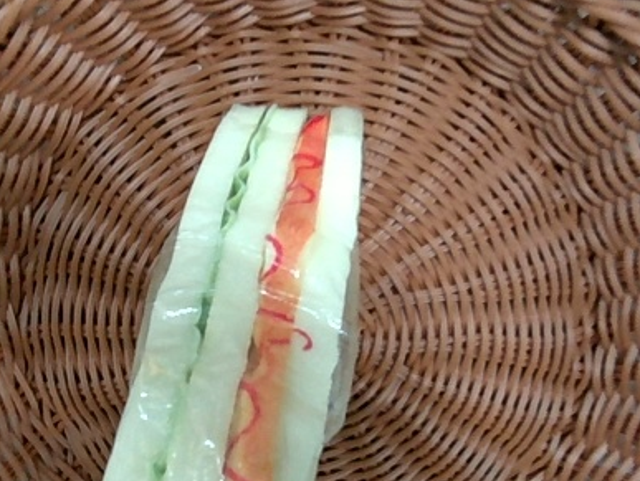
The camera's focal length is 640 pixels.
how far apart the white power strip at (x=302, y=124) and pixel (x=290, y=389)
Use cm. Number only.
not found

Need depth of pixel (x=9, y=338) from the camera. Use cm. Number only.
24.0

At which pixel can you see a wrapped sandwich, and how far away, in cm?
(x=242, y=384), 15.2 centimetres

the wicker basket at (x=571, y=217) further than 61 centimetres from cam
no

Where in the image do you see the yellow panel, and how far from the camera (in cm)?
not visible

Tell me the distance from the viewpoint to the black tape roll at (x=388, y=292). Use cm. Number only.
not in frame

